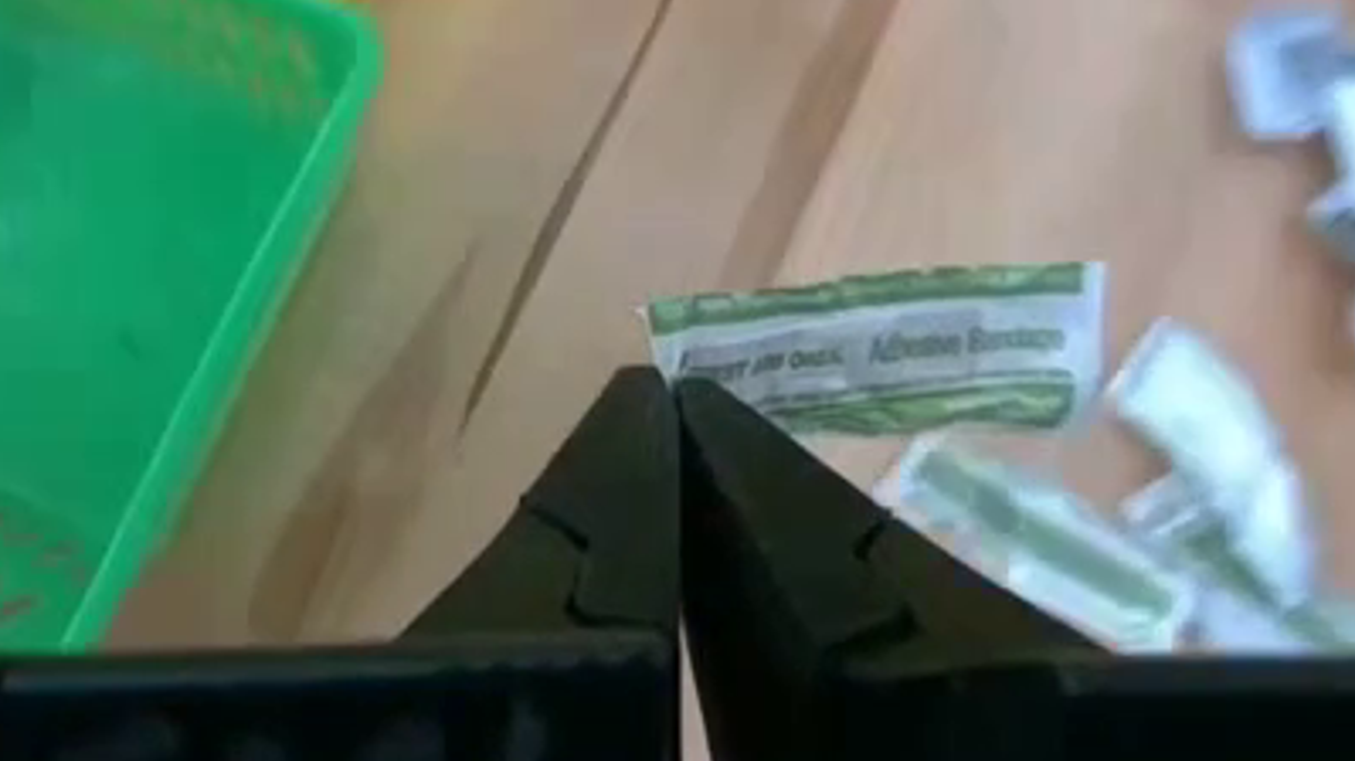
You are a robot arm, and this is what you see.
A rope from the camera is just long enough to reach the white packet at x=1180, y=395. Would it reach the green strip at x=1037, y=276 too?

yes

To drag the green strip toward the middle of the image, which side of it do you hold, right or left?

left

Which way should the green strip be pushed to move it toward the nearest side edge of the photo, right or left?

right

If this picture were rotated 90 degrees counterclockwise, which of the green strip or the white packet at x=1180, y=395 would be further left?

the green strip

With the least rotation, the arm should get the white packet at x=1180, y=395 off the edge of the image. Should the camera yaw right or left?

left

